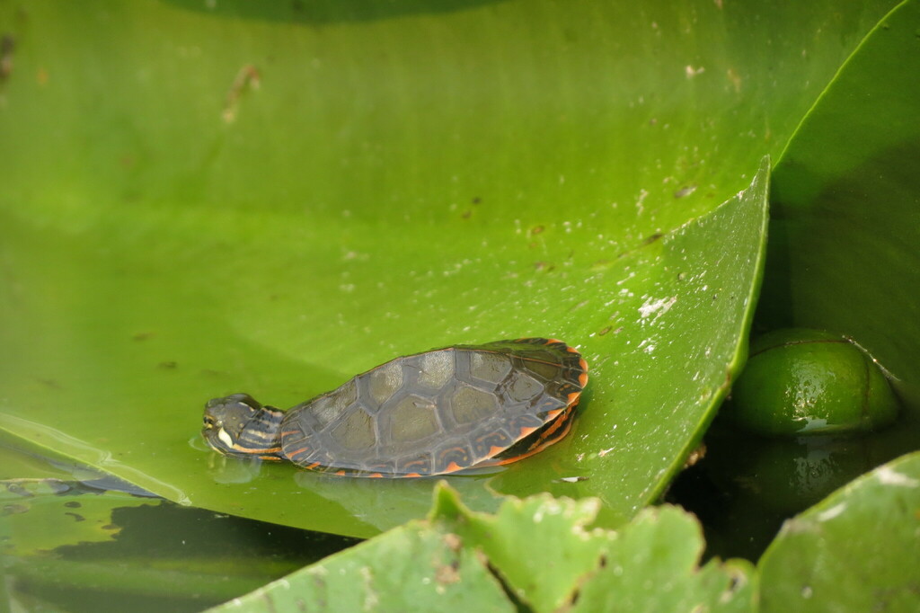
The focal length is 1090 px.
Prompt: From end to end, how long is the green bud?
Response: 3.2 cm

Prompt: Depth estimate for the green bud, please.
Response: 22.0 cm

